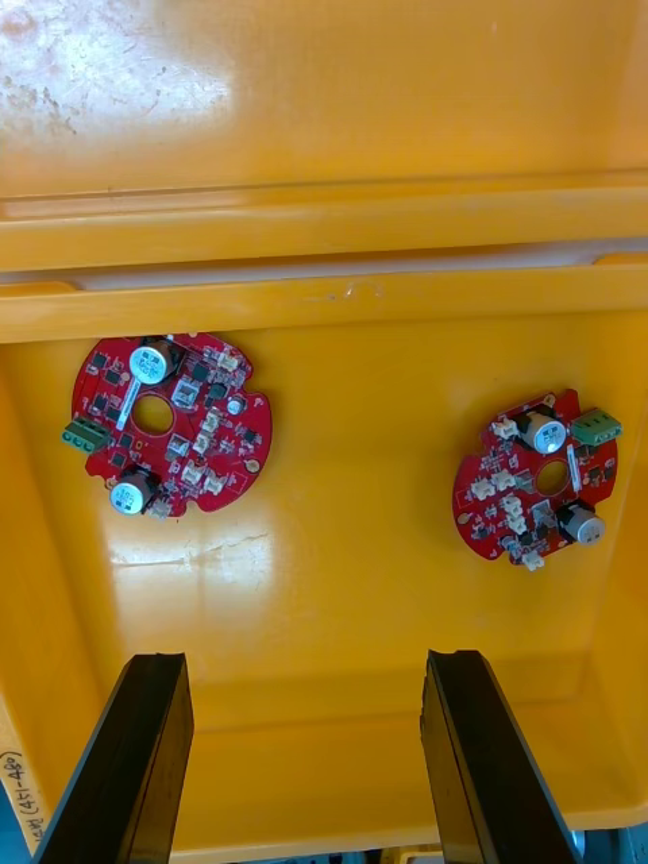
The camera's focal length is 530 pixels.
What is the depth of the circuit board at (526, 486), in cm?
26.2
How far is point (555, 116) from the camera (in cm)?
20.6
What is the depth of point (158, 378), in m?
0.21
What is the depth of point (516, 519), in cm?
26.1
